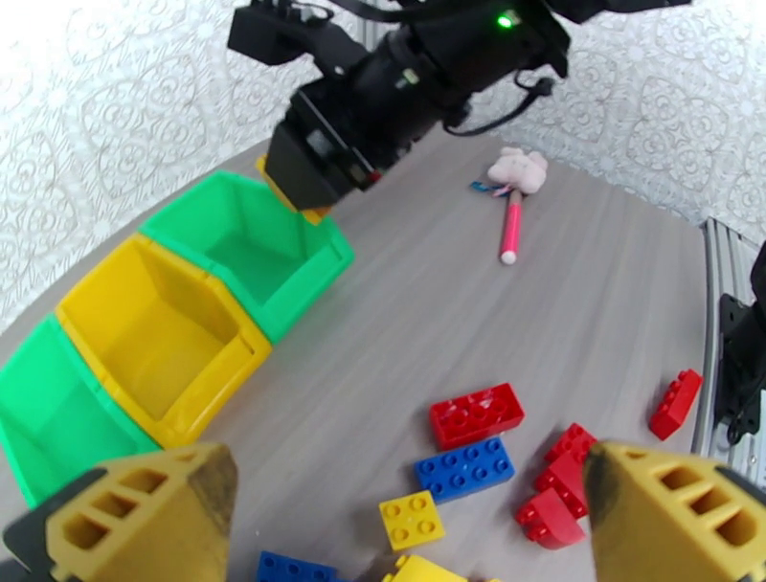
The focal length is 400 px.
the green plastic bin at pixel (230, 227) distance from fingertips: 0.403m.
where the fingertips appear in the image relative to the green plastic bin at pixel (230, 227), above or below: Below.
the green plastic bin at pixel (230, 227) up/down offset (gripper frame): Down: 0.059m.
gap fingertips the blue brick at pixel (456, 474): 0.173m.
